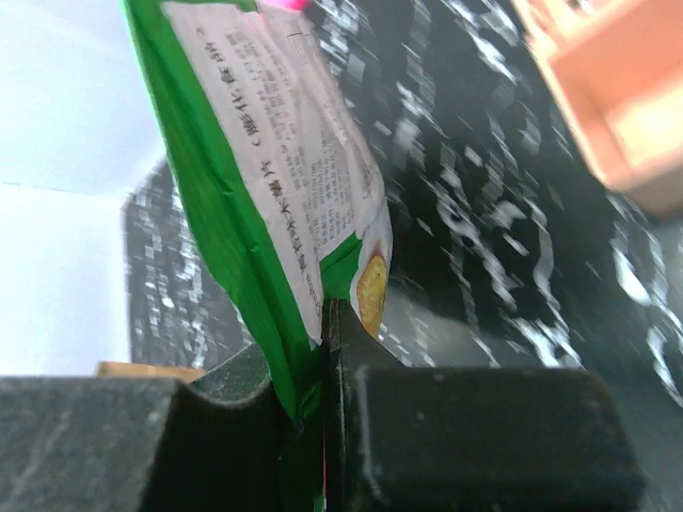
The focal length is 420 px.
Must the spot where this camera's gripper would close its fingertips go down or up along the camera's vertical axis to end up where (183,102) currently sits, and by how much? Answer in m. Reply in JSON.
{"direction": "up", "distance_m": 0.044}

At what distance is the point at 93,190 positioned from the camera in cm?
77.9

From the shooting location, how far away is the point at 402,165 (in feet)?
1.082

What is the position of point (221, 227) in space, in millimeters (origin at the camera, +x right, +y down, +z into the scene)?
(-22, -6, 77)

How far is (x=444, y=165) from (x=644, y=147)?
0.121 metres

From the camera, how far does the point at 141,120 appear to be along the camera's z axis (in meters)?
0.612

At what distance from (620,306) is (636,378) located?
0.120ft

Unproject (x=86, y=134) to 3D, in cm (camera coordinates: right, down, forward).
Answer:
(-38.5, -18.9, 62.7)

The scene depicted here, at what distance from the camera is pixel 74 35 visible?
0.468 m

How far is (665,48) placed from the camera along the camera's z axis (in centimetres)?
17.6

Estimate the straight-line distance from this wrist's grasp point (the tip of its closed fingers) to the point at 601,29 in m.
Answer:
0.149

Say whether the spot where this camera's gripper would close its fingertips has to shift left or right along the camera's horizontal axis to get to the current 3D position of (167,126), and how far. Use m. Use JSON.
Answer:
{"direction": "left", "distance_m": 0.021}

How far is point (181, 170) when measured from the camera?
0.072 metres

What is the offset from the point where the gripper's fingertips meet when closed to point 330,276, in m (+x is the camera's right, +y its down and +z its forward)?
(0.004, -0.011, -0.010)

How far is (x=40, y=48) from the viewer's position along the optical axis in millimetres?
477

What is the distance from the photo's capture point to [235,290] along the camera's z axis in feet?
0.260

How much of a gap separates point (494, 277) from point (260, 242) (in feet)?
0.724

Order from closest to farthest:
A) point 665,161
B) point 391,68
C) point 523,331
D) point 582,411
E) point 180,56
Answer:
1. point 582,411
2. point 180,56
3. point 665,161
4. point 523,331
5. point 391,68

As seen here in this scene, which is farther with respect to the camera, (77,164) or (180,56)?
(77,164)

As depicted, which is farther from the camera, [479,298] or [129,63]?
[129,63]

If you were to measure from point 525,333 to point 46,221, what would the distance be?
0.804 metres

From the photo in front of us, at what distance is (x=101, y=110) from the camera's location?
1.911 ft

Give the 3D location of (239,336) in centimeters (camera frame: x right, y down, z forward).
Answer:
(-11.8, 8.8, 48.4)

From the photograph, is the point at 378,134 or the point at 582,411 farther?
the point at 378,134

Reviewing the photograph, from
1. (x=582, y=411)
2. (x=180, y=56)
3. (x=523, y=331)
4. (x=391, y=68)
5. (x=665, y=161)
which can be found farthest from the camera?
(x=391, y=68)

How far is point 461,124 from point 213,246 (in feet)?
0.854

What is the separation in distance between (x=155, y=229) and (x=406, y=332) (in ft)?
1.725
